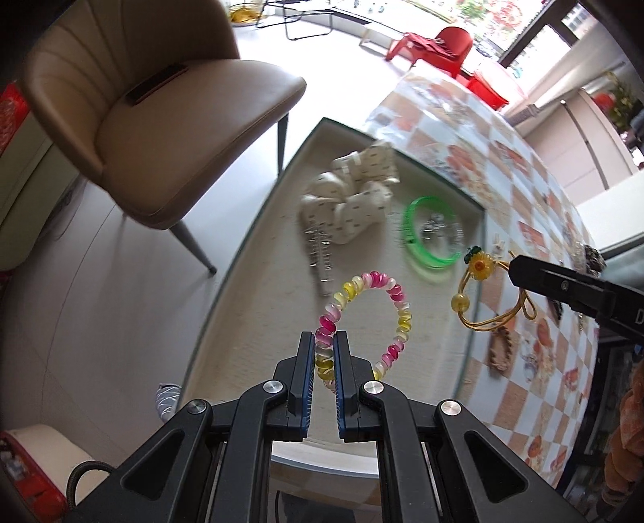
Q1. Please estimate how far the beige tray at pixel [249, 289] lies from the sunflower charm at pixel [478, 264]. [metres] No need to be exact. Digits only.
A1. 0.17

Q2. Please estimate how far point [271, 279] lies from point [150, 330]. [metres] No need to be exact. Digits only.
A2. 0.73

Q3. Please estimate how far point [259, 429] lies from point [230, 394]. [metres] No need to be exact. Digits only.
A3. 0.14

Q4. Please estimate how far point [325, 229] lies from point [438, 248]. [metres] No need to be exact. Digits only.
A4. 0.13

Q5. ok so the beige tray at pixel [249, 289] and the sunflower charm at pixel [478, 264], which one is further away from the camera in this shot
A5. beige tray

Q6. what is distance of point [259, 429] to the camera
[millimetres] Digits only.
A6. 60

